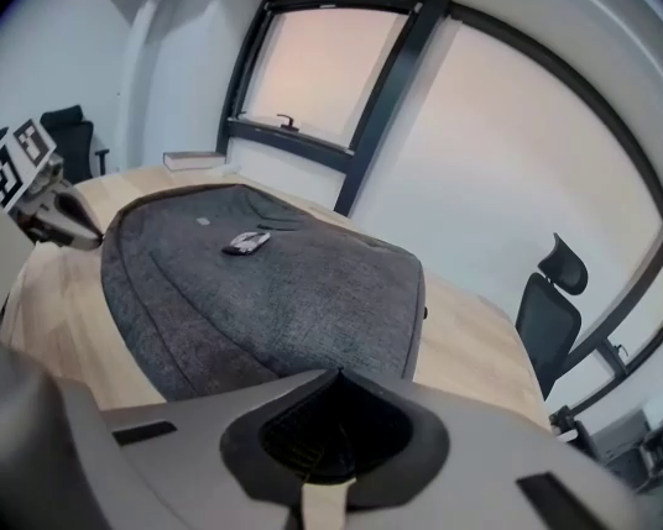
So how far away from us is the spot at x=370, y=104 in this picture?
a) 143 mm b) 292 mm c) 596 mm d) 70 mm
c
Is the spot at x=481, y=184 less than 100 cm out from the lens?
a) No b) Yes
b
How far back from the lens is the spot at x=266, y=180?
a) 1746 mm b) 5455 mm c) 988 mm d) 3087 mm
c
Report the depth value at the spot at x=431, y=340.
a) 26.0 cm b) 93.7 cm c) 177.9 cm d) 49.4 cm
a
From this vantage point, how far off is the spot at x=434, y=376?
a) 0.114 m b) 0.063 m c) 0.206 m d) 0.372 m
c
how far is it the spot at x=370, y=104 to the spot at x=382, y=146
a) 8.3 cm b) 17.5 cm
b
